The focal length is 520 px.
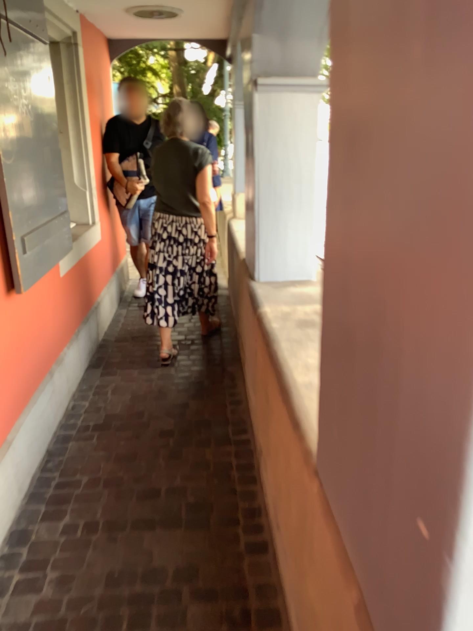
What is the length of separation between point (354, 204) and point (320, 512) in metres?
0.66

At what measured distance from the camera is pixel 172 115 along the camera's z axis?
10.0 feet

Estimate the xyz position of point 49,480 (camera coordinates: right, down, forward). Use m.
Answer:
(-0.81, 0.75, 2.25)

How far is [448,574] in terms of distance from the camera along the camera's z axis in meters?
0.53

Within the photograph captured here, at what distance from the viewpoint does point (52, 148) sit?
2527mm

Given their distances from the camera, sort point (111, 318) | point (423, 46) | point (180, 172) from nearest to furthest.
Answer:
point (423, 46) → point (180, 172) → point (111, 318)

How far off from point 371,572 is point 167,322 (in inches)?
107

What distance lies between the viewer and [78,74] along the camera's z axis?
3430 millimetres

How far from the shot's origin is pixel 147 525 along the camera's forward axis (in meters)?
2.00

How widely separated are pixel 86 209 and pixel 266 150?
54.6 inches

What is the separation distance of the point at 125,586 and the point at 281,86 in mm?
2091

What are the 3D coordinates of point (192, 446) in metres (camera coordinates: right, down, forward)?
(-0.21, 0.66, 2.51)

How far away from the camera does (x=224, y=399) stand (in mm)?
2932

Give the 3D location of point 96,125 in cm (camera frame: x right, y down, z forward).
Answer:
(-105, -137, 390)

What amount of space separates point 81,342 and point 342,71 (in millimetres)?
2641

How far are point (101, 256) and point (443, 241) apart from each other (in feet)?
11.9

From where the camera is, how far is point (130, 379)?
318 centimetres

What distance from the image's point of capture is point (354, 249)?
796 mm

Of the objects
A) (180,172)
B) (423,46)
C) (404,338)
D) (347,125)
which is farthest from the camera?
(180,172)

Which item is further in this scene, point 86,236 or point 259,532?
point 86,236

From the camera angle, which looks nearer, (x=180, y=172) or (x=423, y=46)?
(x=423, y=46)

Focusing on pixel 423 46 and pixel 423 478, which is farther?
pixel 423 478

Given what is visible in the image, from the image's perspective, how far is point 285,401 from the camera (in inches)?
62.0
